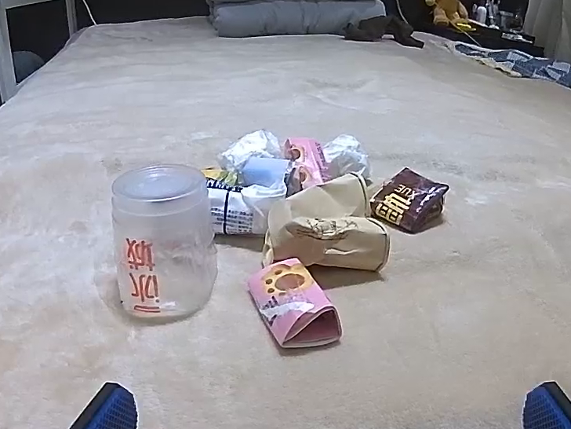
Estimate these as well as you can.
If the camera had to face away from the yellow teddy bear, which way would it rotate, left or right?
Left
Turning the camera which way, right or left, would fail to move the yellow teddy bear toward the centre of the frame?
Left
